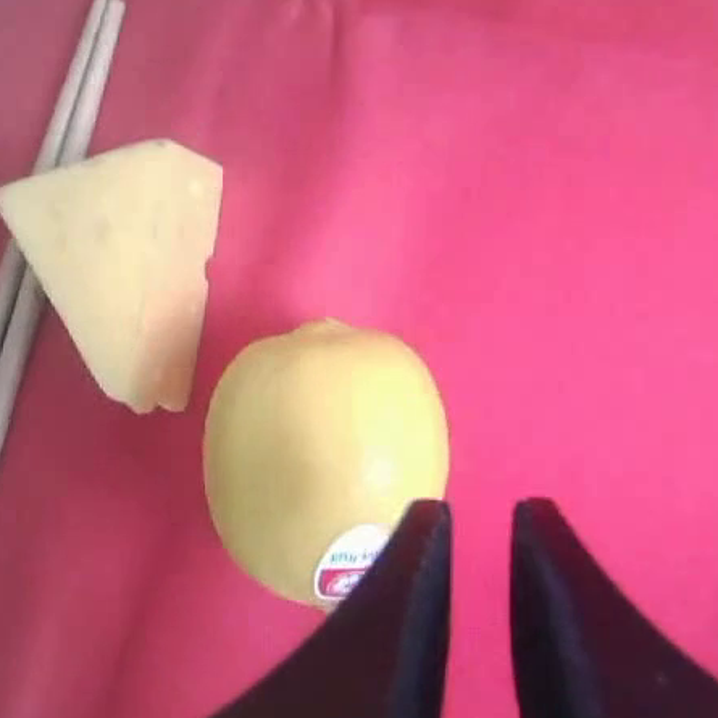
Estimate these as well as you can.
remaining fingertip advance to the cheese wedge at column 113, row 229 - 10.1 cm
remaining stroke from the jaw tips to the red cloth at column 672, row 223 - 10.8 cm
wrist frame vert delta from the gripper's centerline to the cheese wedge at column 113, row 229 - Up: 2.6 cm
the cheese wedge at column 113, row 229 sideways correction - Left: 9.1 cm
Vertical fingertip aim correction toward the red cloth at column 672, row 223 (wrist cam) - Up
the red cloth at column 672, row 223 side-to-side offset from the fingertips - Right: 5.4 cm
